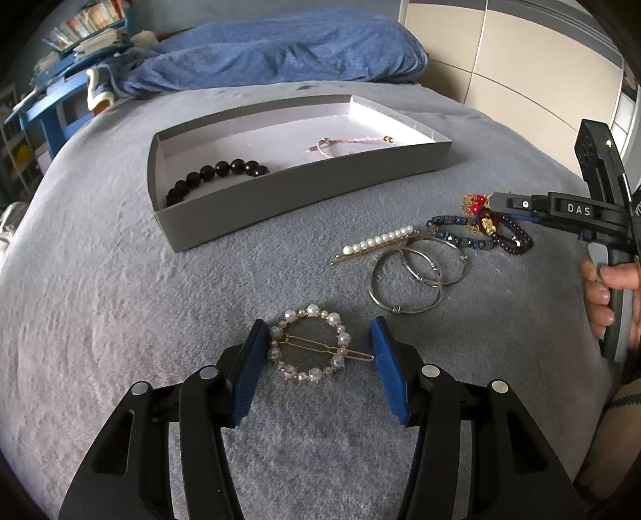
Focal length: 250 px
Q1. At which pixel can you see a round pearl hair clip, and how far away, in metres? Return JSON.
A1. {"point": [311, 348], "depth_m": 0.112}

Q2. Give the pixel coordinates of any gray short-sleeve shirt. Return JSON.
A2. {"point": null}

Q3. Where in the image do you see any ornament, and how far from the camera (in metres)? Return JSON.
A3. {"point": [477, 208], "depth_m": 0.191}

